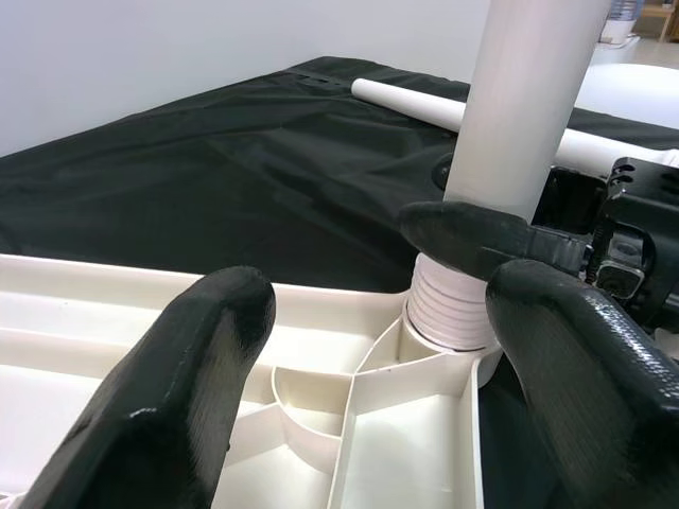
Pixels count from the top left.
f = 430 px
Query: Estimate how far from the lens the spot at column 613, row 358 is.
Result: Depth: 0.061 m.
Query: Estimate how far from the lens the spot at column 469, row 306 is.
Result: Depth: 0.175 m.
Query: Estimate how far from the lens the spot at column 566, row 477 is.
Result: Depth: 0.068 m.
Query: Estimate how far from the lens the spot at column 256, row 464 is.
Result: Depth: 0.164 m.
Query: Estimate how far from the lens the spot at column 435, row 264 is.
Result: Depth: 0.177 m.
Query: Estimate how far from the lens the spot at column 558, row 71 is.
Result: Depth: 0.139 m.
